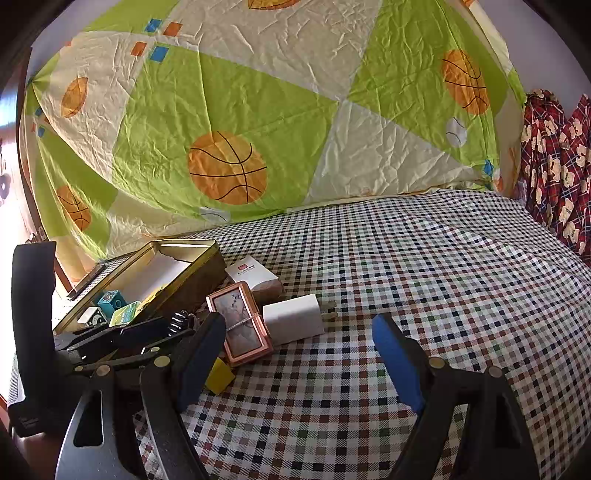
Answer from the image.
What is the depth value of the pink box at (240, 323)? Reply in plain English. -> Looking through the camera, the pink box at (240, 323) is about 7.3 inches away.
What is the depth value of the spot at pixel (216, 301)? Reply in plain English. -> Looking through the camera, the spot at pixel (216, 301) is about 7.8 inches away.
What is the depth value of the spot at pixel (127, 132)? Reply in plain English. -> Looking through the camera, the spot at pixel (127, 132) is about 13.0 inches away.
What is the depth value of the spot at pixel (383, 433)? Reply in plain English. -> Looking through the camera, the spot at pixel (383, 433) is about 4.1 inches away.
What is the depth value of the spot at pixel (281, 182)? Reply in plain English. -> Looking through the camera, the spot at pixel (281, 182) is about 16.3 inches away.
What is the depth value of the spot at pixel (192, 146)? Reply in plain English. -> Looking through the camera, the spot at pixel (192, 146) is about 14.4 inches away.
